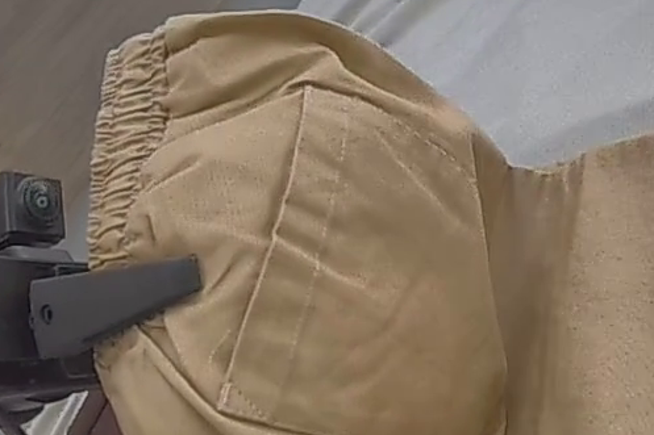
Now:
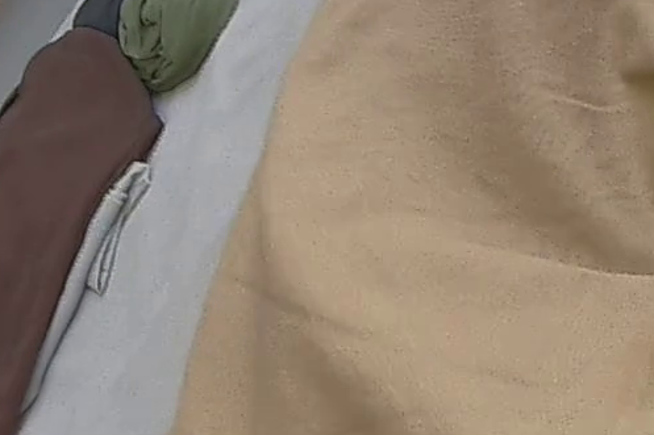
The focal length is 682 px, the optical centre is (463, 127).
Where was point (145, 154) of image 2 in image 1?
hidden
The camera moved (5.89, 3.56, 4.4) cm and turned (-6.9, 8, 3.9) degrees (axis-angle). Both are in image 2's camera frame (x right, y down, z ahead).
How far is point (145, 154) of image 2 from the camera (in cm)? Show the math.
Same point in image 1: hidden, so can't triangulate
Depth ≈ 43.4 cm
